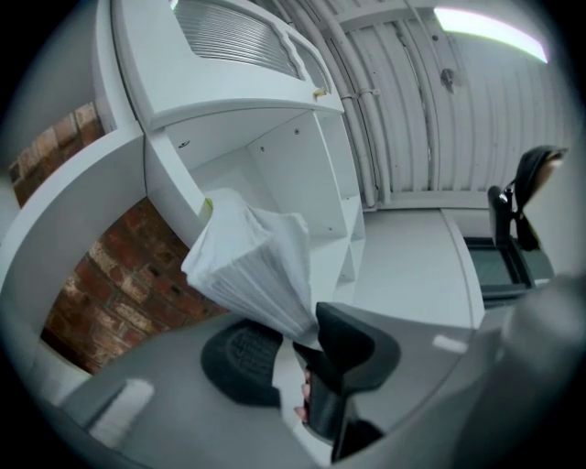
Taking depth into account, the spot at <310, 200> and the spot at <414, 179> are 153.9 cm apart.
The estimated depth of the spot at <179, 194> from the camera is 9.2 cm.
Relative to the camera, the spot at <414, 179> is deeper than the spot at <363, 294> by 38.5 cm.
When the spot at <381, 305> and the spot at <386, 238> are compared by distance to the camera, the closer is the spot at <381, 305>.
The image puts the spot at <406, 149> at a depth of 104.6 cm.
